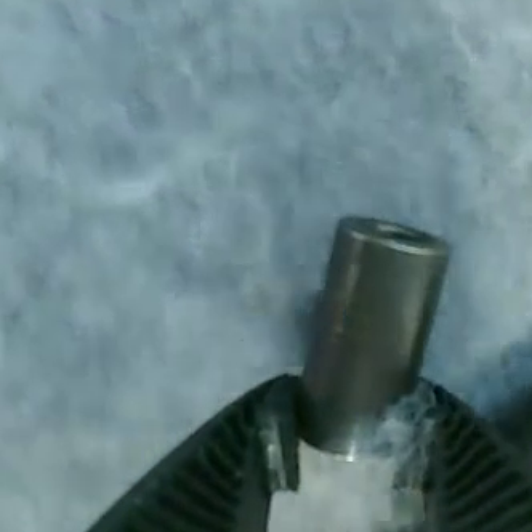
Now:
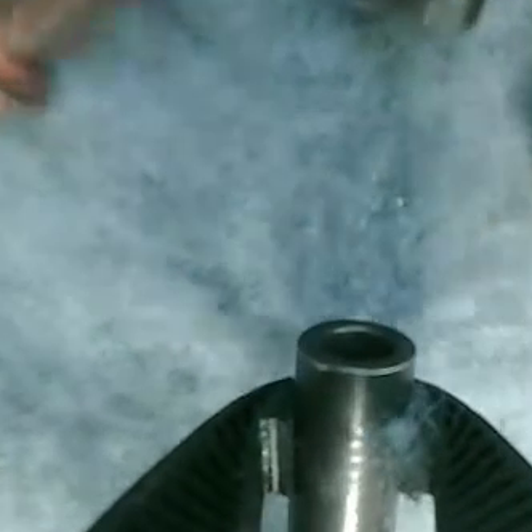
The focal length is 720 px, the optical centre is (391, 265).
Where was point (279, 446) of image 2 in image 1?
moved
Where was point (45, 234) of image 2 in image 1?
out of view
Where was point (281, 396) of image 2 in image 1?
on the gripper
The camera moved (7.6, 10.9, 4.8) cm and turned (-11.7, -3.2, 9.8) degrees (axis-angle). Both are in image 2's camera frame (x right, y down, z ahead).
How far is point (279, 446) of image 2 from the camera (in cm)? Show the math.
Same point in image 1: it moved, so can't triangulate
Estimated depth ~ 11.2 cm
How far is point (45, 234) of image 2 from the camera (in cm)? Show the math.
Same point in image 1: out of view, so can't triangulate
Estimated depth ~ 12.5 cm
